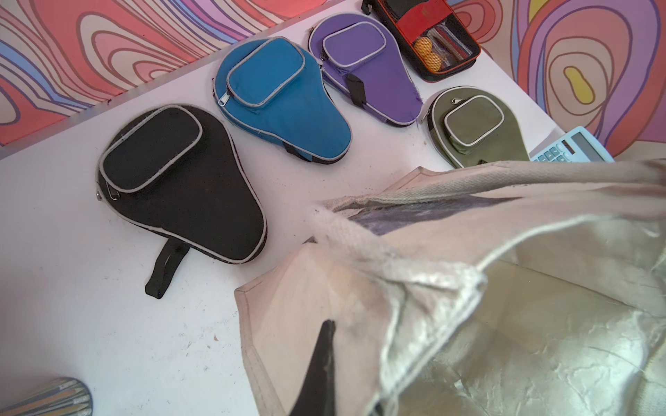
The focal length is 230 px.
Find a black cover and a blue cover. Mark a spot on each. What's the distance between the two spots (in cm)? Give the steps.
Black cover: pixel (197, 204), depth ≈ 35.0 cm
Blue cover: pixel (271, 97), depth ≈ 41.1 cm
Gap across the image ≈ 20.1 cm
Depth gap = 41.1 − 35.0 = 6.1 cm
Total distance = √(gap across the image² + depth gap²) = √(20.1² + 6.1²) = 21.0 cm
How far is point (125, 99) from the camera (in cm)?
43.1
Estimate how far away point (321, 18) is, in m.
0.54
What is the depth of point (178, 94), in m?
0.43
